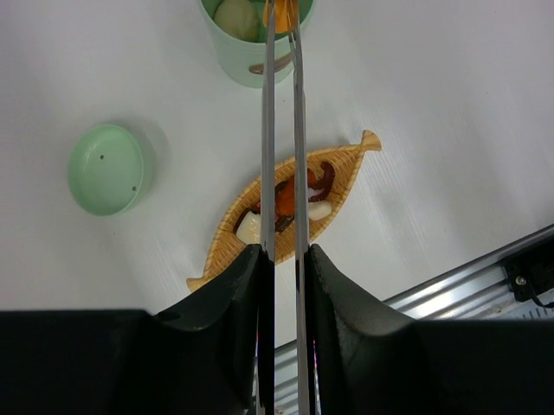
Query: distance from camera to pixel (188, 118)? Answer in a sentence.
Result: Pixel (188, 118) sits about 17.3 inches away.
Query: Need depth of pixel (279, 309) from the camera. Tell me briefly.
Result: 18.8 inches or so.
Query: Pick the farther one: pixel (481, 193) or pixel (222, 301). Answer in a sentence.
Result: Pixel (481, 193) lies farther out.
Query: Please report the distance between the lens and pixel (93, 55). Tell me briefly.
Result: 16.6 inches.
